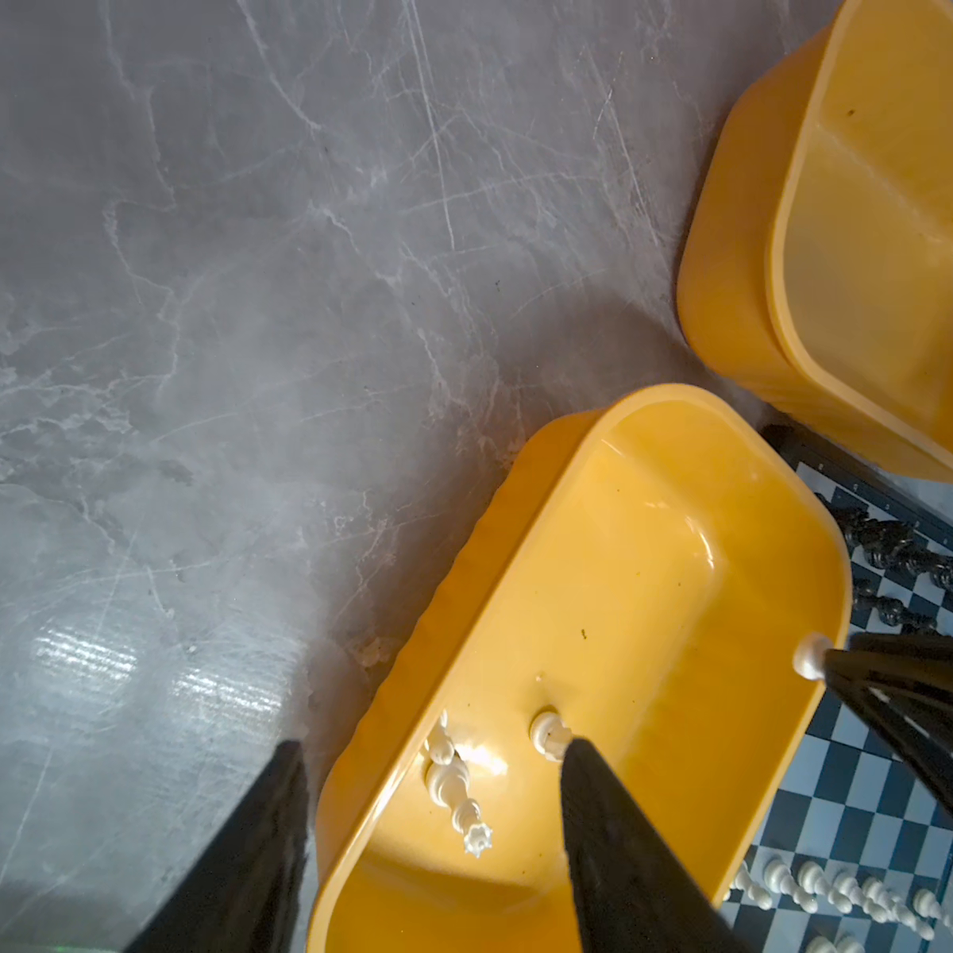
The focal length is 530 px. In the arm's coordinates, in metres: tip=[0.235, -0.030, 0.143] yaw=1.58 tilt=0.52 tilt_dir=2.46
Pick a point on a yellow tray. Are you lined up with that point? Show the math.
Yellow tray: at (649, 570)
Where the gripper would land: (318, 576)
Offset right in the picture ≈ 0.167 m
Offset up in the picture ≈ -0.012 m
Picture right, in the arm's axes = (cos(yaw), sin(yaw)) = (cos(1.58), sin(1.58)) = (-0.009, 1.000)
Picture up, in the arm's axes = (-sin(yaw), cos(yaw)) = (-1.000, -0.009)
Move = offset right · picture right + offset up · picture up = 0.167 · (-0.009, 1.000) + (-0.012) · (-1.000, -0.009) = (0.010, 0.167) m
Target = tip + move = (0.235, -0.030) + (0.010, 0.167) = (0.245, 0.137) m
Distance to move = √(0.010² + 0.167²) = 0.167 m
Lined up (within 0.02 m)? 0.167 ≥ 0.02, so no
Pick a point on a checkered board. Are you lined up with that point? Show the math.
Checkered board: at (855, 816)
Where the gripper would land: (318, 576)
Offset right in the picture ≈ 0.321 m
Offset up in the picture ≈ -0.166 m
Picture right, in the arm's axes = (cos(yaw), sin(yaw)) = (cos(1.58), sin(1.58)) = (-0.009, 1.000)
Picture up, in the arm's axes = (-sin(yaw), cos(yaw)) = (-1.000, -0.009)
Move = offset right · picture right + offset up · picture up = 0.321 · (-0.009, 1.000) + (-0.166) · (-1.000, -0.009) = (0.163, 0.322) m
Target = tip + move = (0.235, -0.030) + (0.163, 0.322) = (0.398, 0.292) m
Distance to move = √(0.163² + 0.322²) = 0.361 m
Lined up (within 0.02 m)? 0.361 ≥ 0.02, so no
